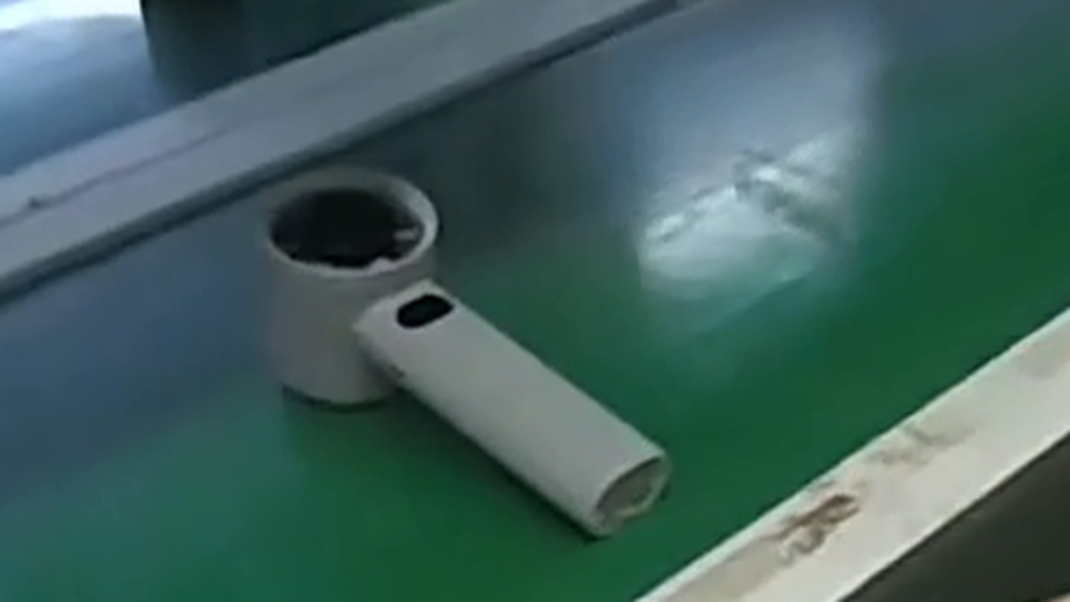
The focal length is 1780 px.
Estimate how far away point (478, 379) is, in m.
0.529
